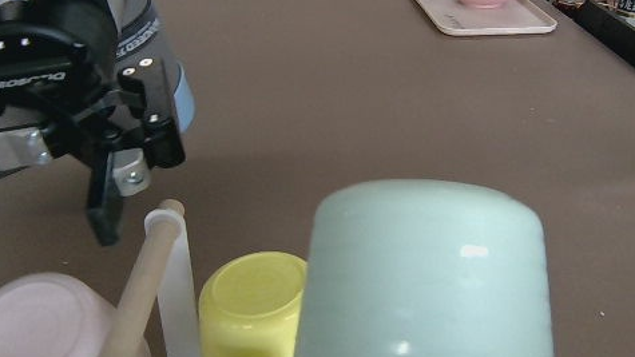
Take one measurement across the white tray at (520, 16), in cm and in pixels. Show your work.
Physical span ≈ 25.3 cm
Edges: (420, 4), (555, 26)
Apparent span = √((555 - 420)² + (26 - 4)²) = 137 px
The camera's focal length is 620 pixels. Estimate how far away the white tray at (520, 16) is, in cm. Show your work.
Depth = focal length · physical span / apparent span = 620 · 25.3 / 137 = 114.5 cm
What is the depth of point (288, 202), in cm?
62.2
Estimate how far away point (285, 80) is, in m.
0.885
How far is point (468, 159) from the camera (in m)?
0.705
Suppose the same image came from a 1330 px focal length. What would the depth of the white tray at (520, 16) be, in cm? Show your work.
Depth = focal length · physical span / apparent span = 1330 · 25.3 / 137 = 245.6 cm
